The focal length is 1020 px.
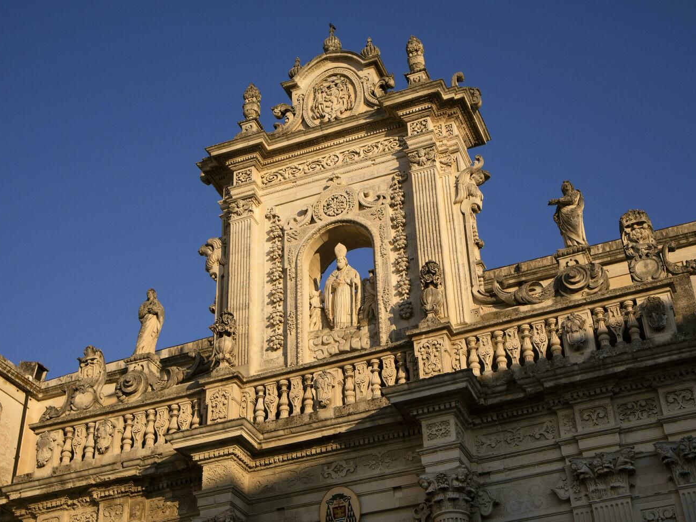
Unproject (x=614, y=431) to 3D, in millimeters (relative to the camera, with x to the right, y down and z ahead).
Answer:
(3278, 2091, 12528)

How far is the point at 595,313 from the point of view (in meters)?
13.5

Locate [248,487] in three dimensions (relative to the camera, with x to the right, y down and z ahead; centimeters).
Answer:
(-137, 312, 1411)

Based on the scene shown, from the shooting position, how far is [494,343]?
13831 millimetres

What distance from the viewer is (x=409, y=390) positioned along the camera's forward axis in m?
12.9

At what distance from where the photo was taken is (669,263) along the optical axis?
13.7 m

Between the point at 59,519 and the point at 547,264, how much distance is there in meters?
9.11

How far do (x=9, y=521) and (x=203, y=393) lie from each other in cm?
374

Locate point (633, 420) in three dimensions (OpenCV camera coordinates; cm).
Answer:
(352, 197, 1256)

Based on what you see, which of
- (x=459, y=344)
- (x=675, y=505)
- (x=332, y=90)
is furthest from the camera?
(x=332, y=90)

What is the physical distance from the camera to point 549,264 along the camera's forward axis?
18010mm

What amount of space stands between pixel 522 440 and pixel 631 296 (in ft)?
7.85

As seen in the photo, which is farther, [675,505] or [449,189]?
[449,189]

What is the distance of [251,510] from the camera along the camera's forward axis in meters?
14.0

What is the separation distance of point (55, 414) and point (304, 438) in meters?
4.57

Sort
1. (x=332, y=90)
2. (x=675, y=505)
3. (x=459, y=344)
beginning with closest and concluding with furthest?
(x=675, y=505), (x=459, y=344), (x=332, y=90)

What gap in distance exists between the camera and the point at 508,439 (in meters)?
13.2

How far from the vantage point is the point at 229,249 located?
657 inches

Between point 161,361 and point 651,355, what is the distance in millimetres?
9665

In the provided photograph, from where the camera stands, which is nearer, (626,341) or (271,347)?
(626,341)

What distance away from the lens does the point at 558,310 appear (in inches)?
538

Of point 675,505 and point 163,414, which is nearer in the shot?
point 675,505

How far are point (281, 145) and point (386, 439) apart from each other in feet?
19.1
